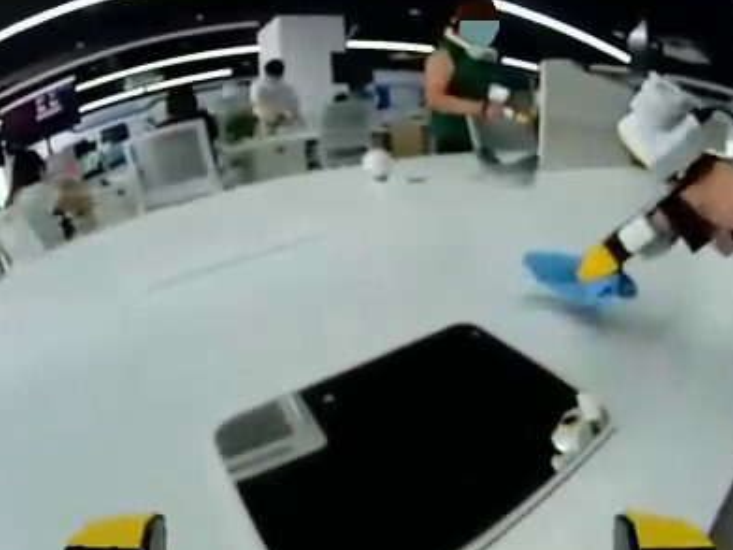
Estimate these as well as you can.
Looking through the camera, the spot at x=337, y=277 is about 18 inches away.
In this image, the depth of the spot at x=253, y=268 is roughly 20 inches.
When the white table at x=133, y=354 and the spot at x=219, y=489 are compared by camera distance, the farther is the white table at x=133, y=354.
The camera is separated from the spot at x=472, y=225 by 24 inches.
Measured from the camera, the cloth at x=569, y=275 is 14 inches away.
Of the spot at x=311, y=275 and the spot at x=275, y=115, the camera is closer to the spot at x=311, y=275.
